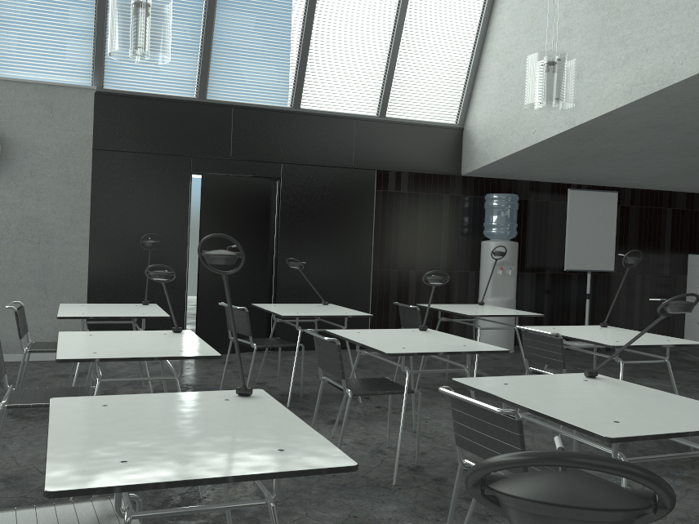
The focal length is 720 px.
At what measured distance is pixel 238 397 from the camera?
2.42m

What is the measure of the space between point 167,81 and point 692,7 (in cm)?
463

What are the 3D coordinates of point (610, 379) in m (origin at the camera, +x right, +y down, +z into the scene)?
(1.07, 0.48, 3.00)

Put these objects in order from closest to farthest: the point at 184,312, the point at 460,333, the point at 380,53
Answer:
the point at 184,312 < the point at 380,53 < the point at 460,333

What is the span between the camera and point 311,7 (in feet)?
23.8

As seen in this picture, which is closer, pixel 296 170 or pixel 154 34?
pixel 154 34

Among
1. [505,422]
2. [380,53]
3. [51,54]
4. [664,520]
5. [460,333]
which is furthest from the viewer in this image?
[460,333]

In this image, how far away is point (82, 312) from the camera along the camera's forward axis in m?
4.81

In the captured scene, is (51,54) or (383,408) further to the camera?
(51,54)

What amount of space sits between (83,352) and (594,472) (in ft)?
8.79

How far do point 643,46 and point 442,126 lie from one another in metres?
2.73

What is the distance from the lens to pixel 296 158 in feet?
24.9

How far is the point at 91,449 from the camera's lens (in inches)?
70.2

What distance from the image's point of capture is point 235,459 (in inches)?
69.0

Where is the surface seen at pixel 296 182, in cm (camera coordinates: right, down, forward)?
(-56, -84, 762)

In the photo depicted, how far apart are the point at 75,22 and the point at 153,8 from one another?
2.89 metres

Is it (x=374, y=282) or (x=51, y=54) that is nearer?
(x=51, y=54)

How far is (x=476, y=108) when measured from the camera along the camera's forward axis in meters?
8.10

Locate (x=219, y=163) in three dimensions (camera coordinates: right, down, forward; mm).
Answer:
(-1321, -998, 7307)

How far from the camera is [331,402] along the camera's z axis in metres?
5.31

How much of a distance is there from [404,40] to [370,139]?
1.10 m

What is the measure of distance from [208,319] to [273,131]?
2056mm

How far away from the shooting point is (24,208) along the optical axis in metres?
6.45
